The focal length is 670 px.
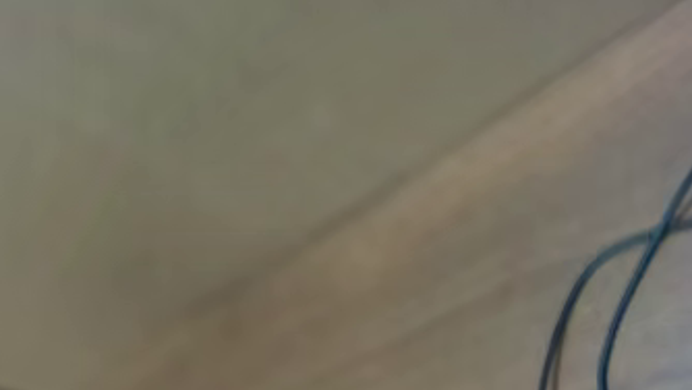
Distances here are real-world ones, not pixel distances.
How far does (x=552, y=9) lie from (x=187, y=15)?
272mm

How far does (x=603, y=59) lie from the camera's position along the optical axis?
1.823 feet

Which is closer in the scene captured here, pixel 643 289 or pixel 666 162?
pixel 643 289

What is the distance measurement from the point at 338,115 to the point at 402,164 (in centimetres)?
8.9

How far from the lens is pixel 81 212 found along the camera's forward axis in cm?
69.5

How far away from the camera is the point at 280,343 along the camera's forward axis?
69.3cm

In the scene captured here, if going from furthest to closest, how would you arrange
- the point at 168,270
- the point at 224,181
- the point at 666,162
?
the point at 168,270
the point at 224,181
the point at 666,162

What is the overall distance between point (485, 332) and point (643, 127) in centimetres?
18.2

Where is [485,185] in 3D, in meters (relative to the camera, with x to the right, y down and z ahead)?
(0.114, -0.007, 0.585)

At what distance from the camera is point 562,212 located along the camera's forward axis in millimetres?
518

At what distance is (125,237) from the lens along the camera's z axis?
0.73 m

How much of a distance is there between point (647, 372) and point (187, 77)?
401 millimetres

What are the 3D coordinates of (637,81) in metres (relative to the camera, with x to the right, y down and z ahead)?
(0.208, -0.080, 0.525)

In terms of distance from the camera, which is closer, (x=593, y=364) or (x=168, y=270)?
(x=593, y=364)

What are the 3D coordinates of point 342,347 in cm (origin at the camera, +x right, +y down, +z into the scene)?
(-0.4, 14.2, 62.2)

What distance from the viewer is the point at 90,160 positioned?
0.64 meters

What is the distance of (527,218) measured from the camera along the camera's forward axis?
0.54m

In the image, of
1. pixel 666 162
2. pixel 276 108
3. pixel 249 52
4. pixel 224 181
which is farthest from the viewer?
pixel 224 181

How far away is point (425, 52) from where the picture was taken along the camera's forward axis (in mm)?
556

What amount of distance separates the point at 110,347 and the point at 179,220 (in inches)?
13.24

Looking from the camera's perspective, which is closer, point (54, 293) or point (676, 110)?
point (676, 110)

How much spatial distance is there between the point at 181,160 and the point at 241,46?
0.495 feet

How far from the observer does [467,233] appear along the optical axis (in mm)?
576
